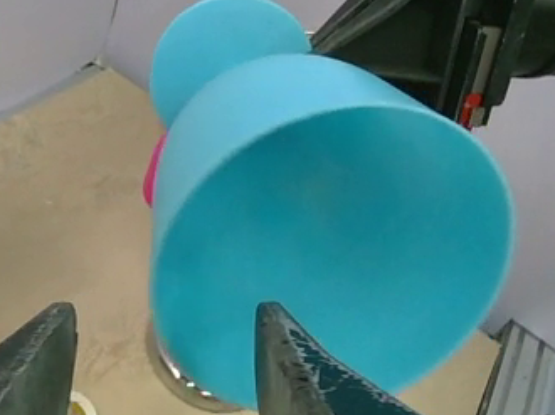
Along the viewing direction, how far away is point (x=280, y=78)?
16.5 centimetres
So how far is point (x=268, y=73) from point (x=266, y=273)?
5.8 centimetres
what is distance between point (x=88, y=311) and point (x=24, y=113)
33.1 centimetres
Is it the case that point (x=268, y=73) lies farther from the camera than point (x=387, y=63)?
nope
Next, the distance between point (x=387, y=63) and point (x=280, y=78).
14.6 centimetres
